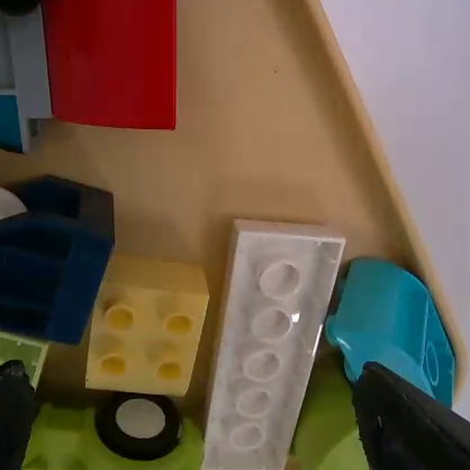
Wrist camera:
You're trying to reach the white long block near (270, 342). Move left or right? Right!
How far from the tips of my gripper is the pale yellow block near (146, 325)? 3.7 cm in a straight line.
How far forward along the approach axis does the white long block near (270, 342) sit relative to the gripper's fingertips? Something like 4.3 cm.
